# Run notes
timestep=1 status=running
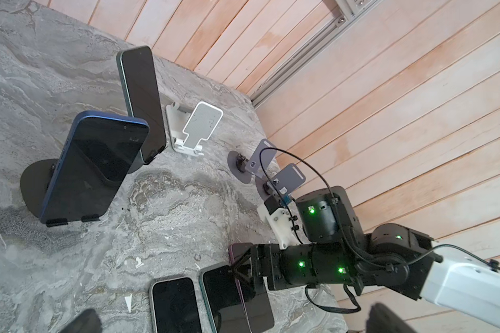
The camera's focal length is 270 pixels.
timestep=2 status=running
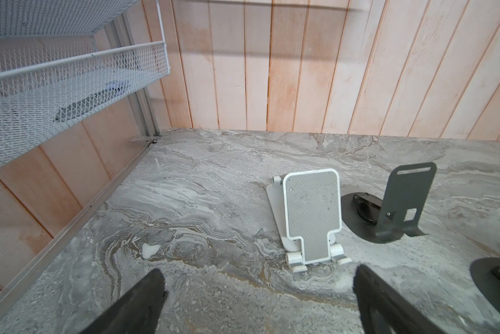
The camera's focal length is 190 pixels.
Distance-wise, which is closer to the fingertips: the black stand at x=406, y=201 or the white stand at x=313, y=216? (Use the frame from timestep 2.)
Should be the white stand.
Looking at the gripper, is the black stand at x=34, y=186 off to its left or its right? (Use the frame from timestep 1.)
For the black stand at x=34, y=186, it's left.
